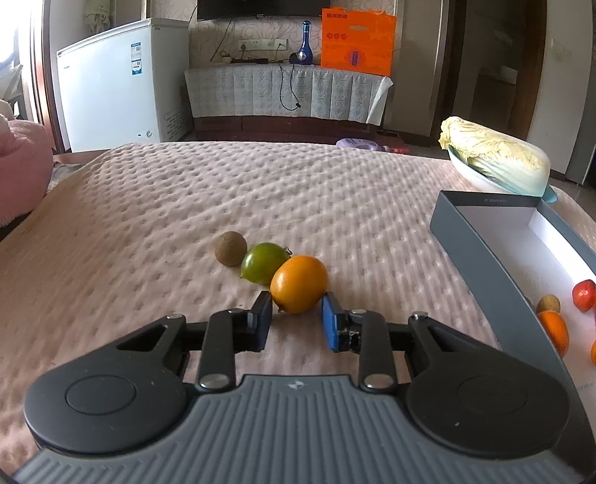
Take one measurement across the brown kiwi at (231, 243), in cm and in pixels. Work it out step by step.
Actual size ≈ 2.6 cm
Opposite edges: (222, 264), (237, 232)
Size in pixels = √((237 - 222)² + (264 - 232)²) = 35 px
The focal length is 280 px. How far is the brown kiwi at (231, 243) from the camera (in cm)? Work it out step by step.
Depth = focal length × actual size / size in pixels = 280 × 2.6 / 35 = 20.8 cm
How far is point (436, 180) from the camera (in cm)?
34.1
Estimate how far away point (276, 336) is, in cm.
15.8
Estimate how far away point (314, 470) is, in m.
0.035
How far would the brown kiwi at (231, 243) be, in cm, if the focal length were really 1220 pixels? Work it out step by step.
Depth = focal length × actual size / size in pixels = 1220 × 2.6 / 35 = 90.6 cm
